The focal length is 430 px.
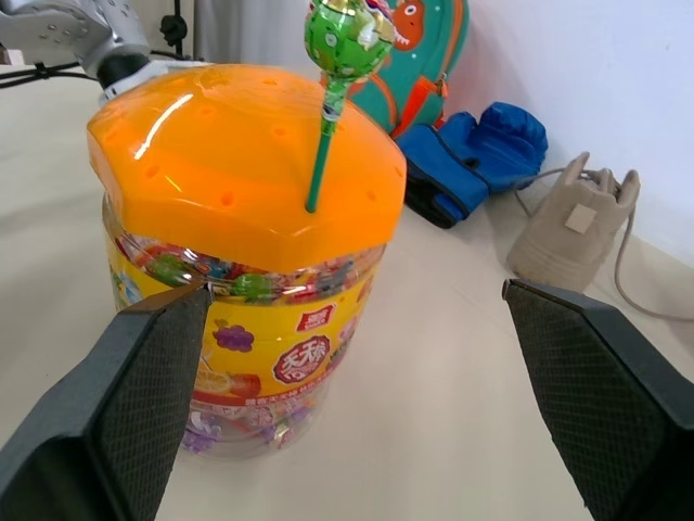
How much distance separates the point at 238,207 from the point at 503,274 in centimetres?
43.5

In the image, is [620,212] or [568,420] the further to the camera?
[620,212]

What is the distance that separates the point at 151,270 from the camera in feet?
0.540

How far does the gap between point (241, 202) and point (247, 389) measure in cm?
10.4

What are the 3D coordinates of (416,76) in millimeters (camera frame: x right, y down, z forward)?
(126, -293, 676)

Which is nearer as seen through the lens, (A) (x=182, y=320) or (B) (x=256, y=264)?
(A) (x=182, y=320)

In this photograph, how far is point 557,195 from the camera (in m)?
0.475

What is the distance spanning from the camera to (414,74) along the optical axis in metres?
0.678

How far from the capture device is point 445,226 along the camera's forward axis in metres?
0.549

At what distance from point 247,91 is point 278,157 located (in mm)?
46

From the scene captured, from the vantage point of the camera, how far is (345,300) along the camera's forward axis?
0.192 metres

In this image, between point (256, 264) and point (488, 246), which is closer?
point (256, 264)

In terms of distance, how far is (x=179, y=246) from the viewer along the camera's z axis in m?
0.155

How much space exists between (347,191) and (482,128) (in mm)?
612

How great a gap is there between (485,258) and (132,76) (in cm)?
42.2

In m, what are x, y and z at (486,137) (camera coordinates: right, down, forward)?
(0.242, -0.202, 0.693)

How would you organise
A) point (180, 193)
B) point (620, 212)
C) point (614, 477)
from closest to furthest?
point (614, 477), point (180, 193), point (620, 212)

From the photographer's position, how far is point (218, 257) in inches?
6.04

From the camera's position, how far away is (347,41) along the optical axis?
12.4 cm

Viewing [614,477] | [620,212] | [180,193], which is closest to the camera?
[614,477]

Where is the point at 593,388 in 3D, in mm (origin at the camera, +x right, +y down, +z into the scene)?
(42, 21, 69)

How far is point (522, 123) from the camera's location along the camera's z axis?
65.0 centimetres

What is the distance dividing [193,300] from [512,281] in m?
0.073
